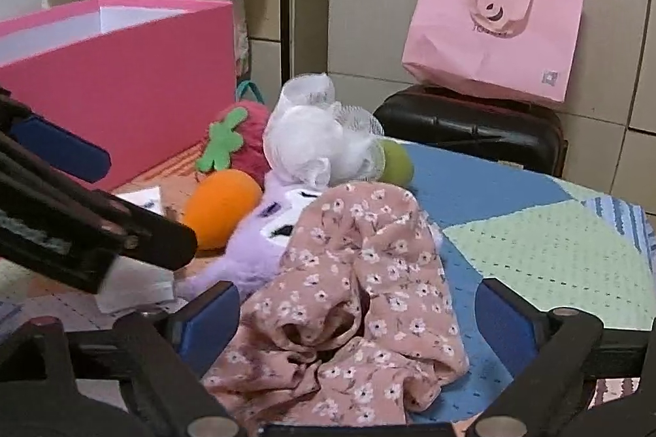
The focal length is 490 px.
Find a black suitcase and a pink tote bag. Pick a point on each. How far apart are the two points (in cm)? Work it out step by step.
Black suitcase: pixel (473, 126), depth ≈ 83.4 cm
Pink tote bag: pixel (494, 27), depth ≈ 83.0 cm
Gap across the image ≈ 18.9 cm
Depth gap = 83.4 - 83.0 = 0.4 cm
Distance = sqrt(gap across the image^2 + depth gap^2) = sqrt(18.9^2 + 0.4^2) = 18.9 cm
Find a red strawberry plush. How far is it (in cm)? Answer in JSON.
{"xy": [232, 135], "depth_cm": 30.3}
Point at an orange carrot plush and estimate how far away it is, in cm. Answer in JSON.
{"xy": [220, 206], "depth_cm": 25.2}
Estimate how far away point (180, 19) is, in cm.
32.9
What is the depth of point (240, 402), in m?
0.154
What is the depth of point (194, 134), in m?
0.380
